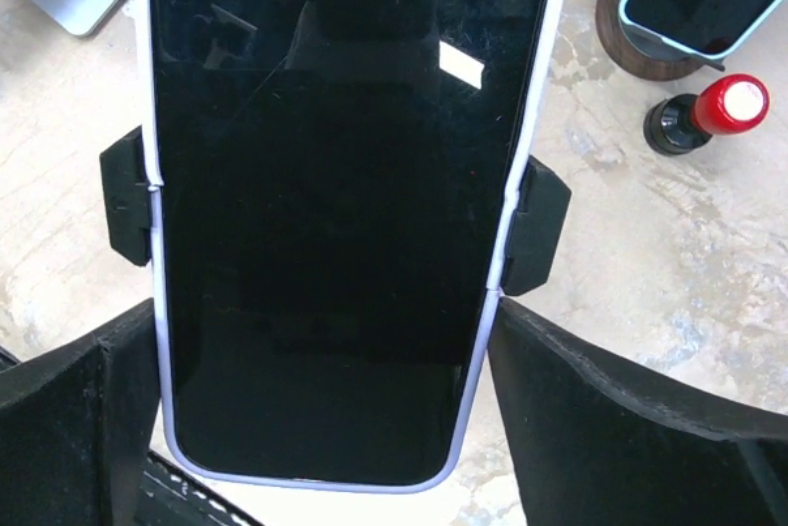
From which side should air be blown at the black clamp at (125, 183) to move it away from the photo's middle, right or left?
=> right
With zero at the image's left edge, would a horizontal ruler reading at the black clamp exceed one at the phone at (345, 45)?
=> no
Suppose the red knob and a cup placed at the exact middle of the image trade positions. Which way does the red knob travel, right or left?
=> left
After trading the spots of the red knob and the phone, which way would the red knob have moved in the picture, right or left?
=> left
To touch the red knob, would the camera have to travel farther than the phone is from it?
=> yes
